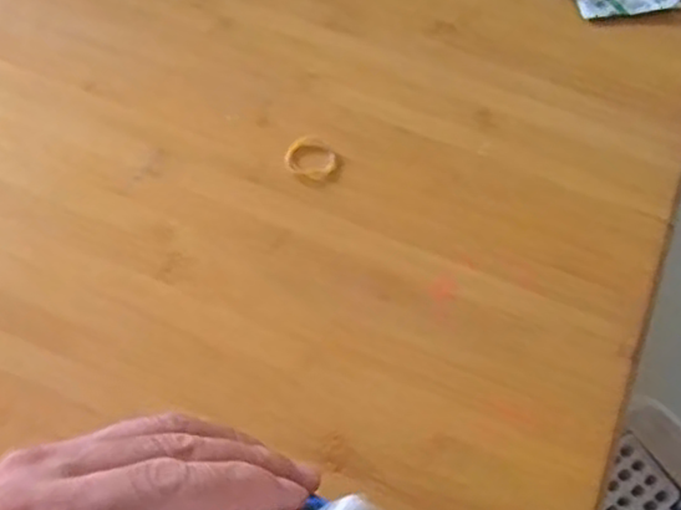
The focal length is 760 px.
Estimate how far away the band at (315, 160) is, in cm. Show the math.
Edge pixels: (283, 160), (341, 160)
Physical span: about 3.4 cm
Apparent span = 341 - 283 = 58 px
Distance = focal length * physical span / apparent span = 760 * 3.4 / 58 = 44.6 cm
